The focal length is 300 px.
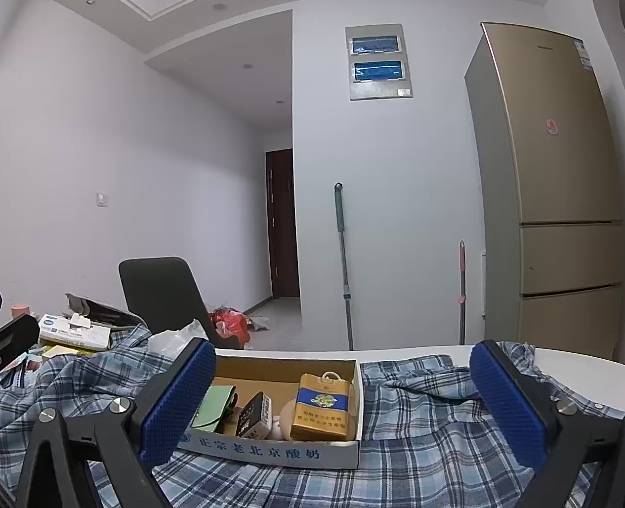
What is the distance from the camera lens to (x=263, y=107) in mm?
3297

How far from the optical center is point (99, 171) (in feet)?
5.118

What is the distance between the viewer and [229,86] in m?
2.621

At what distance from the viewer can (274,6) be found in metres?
1.492

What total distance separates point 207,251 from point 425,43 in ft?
8.416

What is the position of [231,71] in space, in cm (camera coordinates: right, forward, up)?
(-76.1, 230.4, 162.3)

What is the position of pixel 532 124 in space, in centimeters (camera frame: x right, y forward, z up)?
(76.0, 78.7, 46.1)

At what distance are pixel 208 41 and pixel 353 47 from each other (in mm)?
1143

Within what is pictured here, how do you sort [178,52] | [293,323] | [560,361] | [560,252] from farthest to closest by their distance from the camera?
[293,323], [178,52], [560,252], [560,361]

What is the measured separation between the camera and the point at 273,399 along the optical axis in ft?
1.241

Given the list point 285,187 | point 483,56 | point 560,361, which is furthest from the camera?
point 285,187

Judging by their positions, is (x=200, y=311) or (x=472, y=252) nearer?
(x=200, y=311)

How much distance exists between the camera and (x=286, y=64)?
2277 millimetres

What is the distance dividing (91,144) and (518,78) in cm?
226.6

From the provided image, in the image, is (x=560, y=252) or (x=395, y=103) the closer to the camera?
(x=560, y=252)

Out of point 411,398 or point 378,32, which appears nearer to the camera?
point 411,398

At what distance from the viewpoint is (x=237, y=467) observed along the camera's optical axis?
0.805 ft

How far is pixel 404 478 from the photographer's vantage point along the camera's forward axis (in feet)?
0.699

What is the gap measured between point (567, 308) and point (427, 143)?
0.998 meters

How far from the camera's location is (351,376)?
1.347ft

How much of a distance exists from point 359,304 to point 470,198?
0.759 m

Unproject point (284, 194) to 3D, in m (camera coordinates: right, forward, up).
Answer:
(-0.409, 4.289, 0.849)

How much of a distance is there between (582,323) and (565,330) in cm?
8.8
